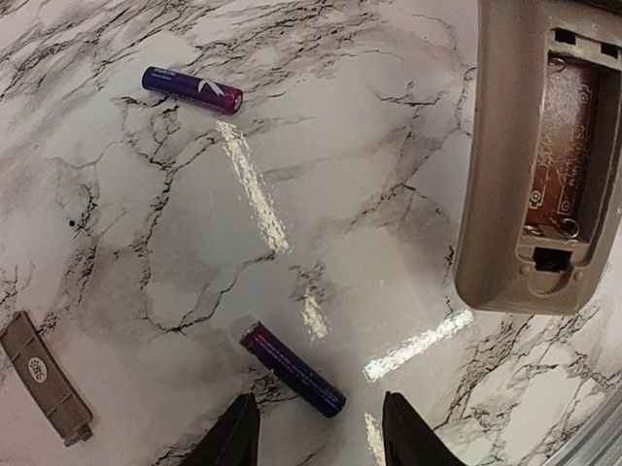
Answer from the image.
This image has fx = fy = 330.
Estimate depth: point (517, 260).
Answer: 2.8 in
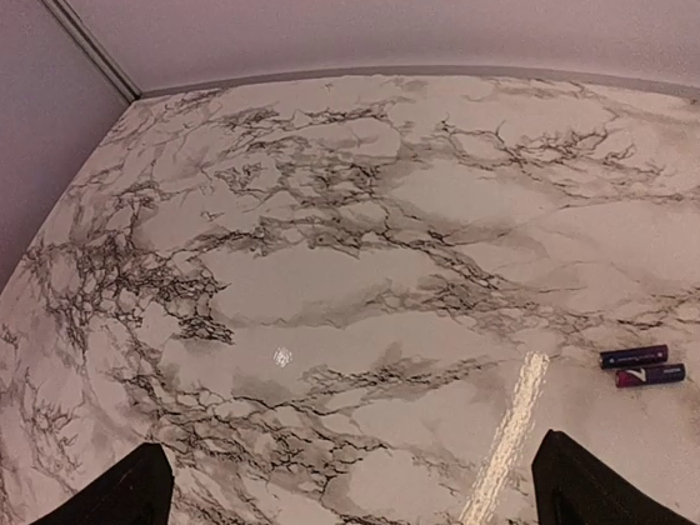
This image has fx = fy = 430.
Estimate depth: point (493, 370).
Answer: 9.7 in
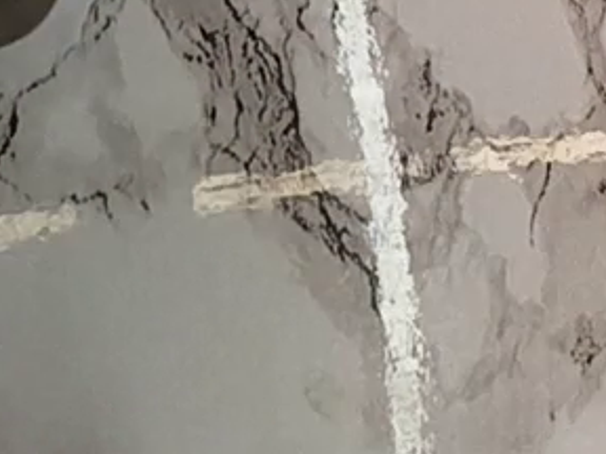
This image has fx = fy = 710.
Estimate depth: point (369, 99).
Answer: 4.8 in
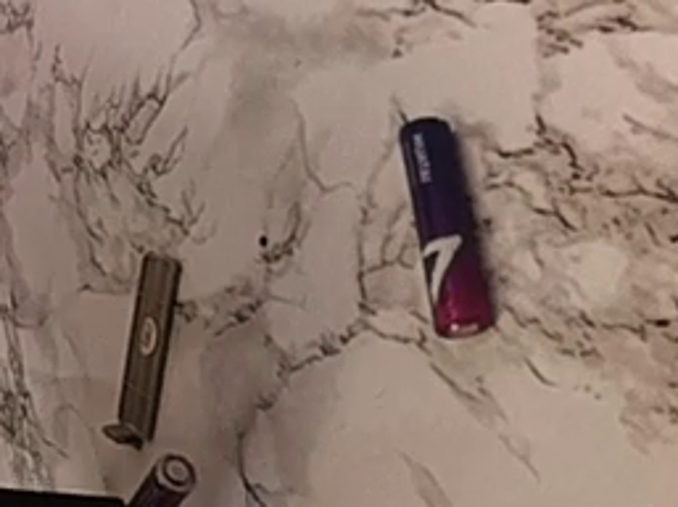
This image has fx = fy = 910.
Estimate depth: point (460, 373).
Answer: 6.7 in
